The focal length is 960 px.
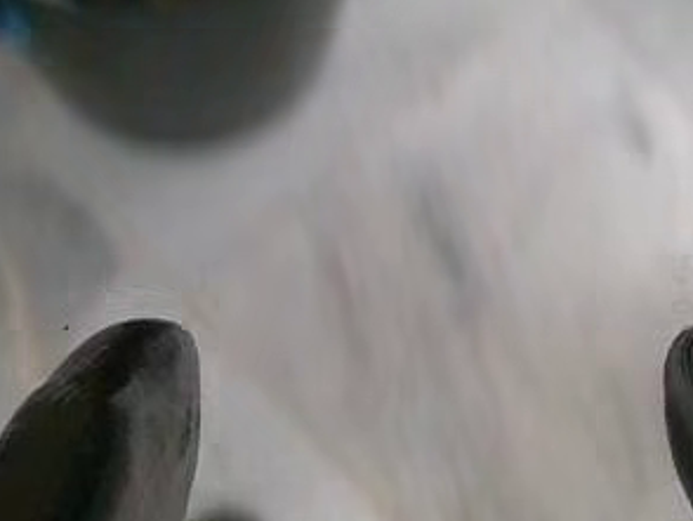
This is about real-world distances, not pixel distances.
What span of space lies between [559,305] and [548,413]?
3.08 inches

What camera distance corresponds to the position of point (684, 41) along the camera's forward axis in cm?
73.5

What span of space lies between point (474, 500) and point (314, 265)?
20.0 centimetres

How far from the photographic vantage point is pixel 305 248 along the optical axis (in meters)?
0.686

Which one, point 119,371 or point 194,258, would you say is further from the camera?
point 194,258

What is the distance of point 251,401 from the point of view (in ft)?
2.220

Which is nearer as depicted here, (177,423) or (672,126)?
(177,423)

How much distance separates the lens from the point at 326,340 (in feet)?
2.232

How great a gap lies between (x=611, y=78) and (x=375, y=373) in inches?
11.03

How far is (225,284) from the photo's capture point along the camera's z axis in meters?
0.697

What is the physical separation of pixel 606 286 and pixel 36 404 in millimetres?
667

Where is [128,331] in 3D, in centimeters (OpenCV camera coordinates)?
(-2.1, 0.7, 9.1)

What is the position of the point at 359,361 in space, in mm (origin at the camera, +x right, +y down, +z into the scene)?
(7, 72, 680)

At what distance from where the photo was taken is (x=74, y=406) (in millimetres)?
74

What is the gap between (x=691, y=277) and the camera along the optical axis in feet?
2.353

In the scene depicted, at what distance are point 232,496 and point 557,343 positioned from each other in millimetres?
256

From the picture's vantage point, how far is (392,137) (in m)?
0.699

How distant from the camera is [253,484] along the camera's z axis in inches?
26.36

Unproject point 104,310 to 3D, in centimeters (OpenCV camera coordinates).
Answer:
(-17.8, 3.6, 69.0)

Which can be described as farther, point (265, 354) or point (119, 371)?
point (265, 354)

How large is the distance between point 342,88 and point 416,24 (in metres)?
0.072
